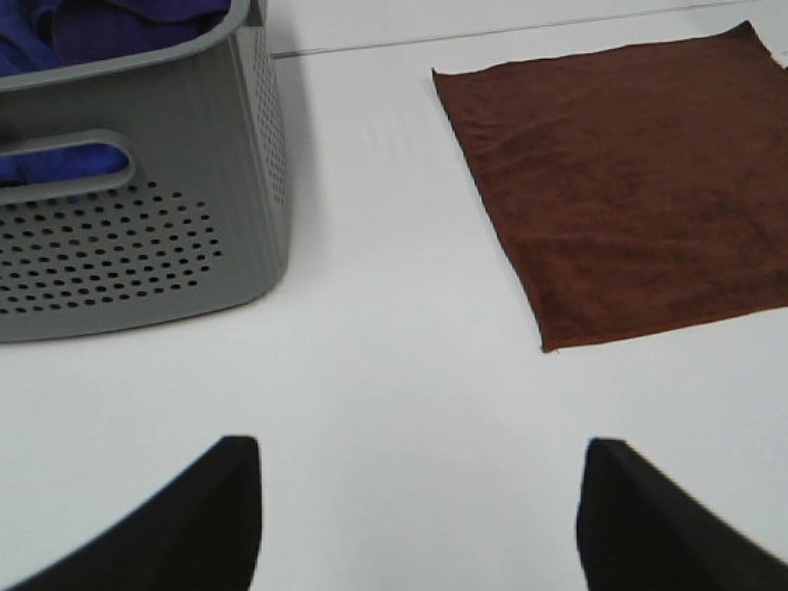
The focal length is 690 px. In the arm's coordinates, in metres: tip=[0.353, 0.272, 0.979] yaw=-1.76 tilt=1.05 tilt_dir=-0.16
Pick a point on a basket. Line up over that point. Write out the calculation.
Basket: at (175, 237)
Going straight down, the gripper lands: below the image
Offset right in the image ~ -0.154 m
Offset up in the image ~ 0.243 m
Image right, in the arm's axes = (cos(yaw), sin(yaw)) = (cos(-1.76), sin(-1.76)) = (-0.188, -0.982)
Image up, in the arm's axes = (-sin(yaw), cos(yaw)) = (0.982, -0.188)
Move = offset right * image right + offset up * image up = -0.154 * (-0.188, -0.982) + 0.243 * (0.982, -0.188) = (0.268, 0.106) m
New position = tip + move = (0.353, 0.272) + (0.268, 0.106) = (0.621, 0.378) m
Distance to move = sqrt(0.268**2 + 0.106**2) = 0.288 m
Already lined up (within 0.02 m)? 0.288 >= 0.02, so no
